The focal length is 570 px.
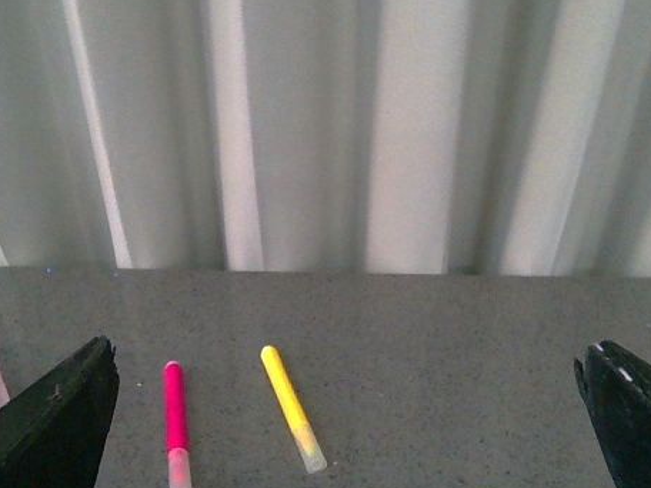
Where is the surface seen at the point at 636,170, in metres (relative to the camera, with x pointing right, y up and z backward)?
(0.346, 0.083, -0.650)

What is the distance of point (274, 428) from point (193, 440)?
6.4 cm

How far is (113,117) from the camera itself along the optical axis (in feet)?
1.82

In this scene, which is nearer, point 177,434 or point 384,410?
point 177,434

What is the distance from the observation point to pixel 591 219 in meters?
0.67

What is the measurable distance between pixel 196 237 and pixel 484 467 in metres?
0.42

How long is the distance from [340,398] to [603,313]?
304 mm

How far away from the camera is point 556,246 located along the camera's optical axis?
647mm

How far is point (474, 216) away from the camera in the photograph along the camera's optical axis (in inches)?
26.50

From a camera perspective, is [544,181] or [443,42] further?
[544,181]

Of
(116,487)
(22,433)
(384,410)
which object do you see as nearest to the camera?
(22,433)

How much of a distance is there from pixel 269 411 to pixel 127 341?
16.9 cm

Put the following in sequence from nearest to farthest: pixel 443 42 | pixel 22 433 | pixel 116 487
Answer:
pixel 22 433, pixel 116 487, pixel 443 42

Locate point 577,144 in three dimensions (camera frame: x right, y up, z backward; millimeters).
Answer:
(251, 99, -578)

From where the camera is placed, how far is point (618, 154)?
0.64 meters

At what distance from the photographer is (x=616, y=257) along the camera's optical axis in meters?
0.71

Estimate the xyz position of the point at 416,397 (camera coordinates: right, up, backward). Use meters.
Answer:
(0.076, -0.130, -0.491)

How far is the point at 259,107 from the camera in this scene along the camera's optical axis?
55.0cm

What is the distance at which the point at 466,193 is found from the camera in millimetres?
645

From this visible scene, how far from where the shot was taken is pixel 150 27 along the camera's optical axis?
1.777 ft

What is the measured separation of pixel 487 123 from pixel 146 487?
1.559 feet

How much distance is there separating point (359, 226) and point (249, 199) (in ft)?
0.46

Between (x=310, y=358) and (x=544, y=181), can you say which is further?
(x=544, y=181)
